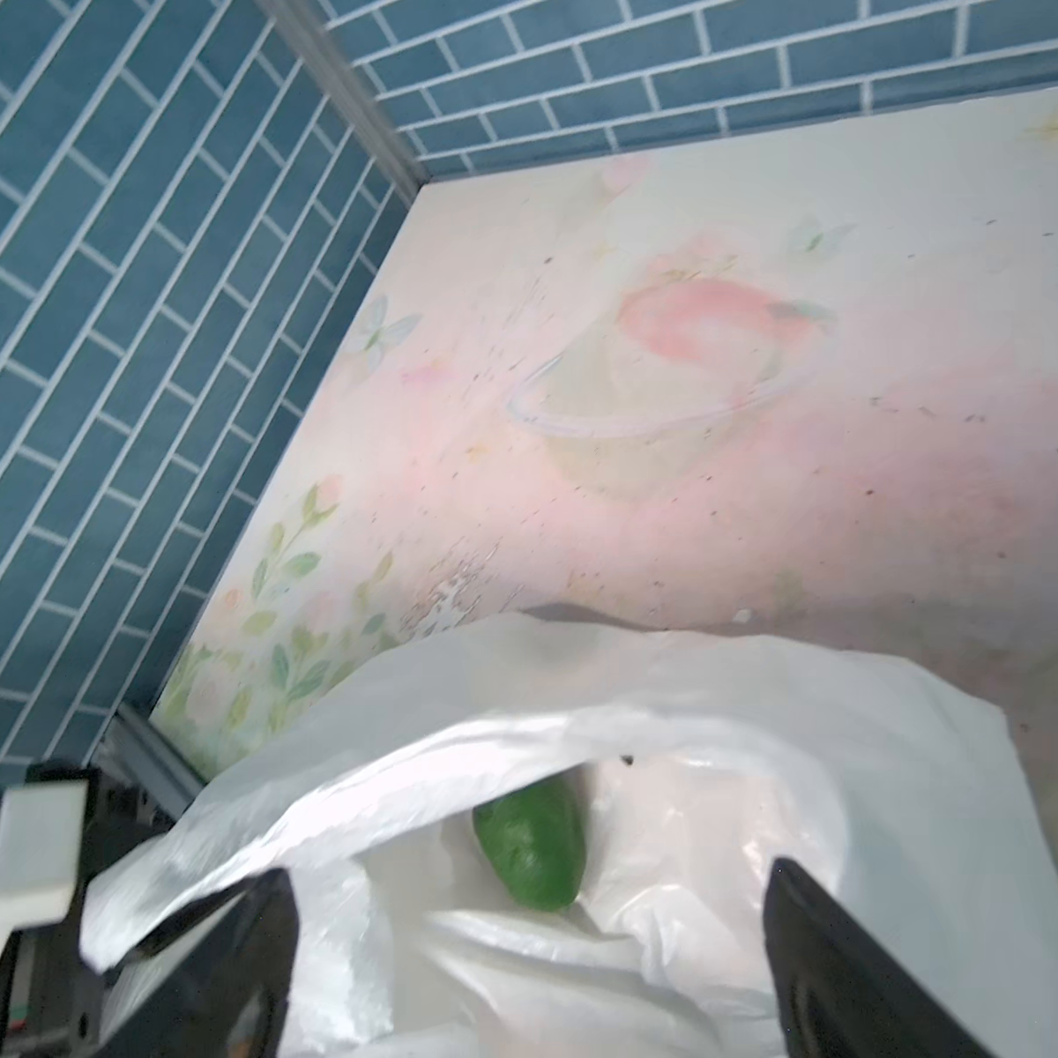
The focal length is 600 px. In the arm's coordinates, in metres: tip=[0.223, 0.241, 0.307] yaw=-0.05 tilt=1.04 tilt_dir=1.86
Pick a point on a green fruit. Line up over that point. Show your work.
Green fruit: pixel (526, 824)
Going straight down, the gripper lands at: (786, 882)
Error right in the image ≈ -0.130 m
Error up in the image ≈ 0.030 m
Image right, in the arm's axes = (cos(yaw), sin(yaw)) = (cos(-0.05), sin(-0.05)) = (0.999, -0.050)
Image up, in the arm's axes = (-sin(yaw), cos(yaw)) = (0.050, 0.999)
Move = error right * image right + error up * image up = -0.130 * (0.999, -0.050) + 0.030 * (0.050, 0.999) = (-0.128, 0.036) m
New position = tip + move = (0.223, 0.241) + (-0.128, 0.036) = (0.095, 0.277) m
Distance to move = sqrt((-0.128)^2 + 0.036^2) = 0.133 m
Lined up to begin with (within 0.02 m)? 0.133 >= 0.02, so no
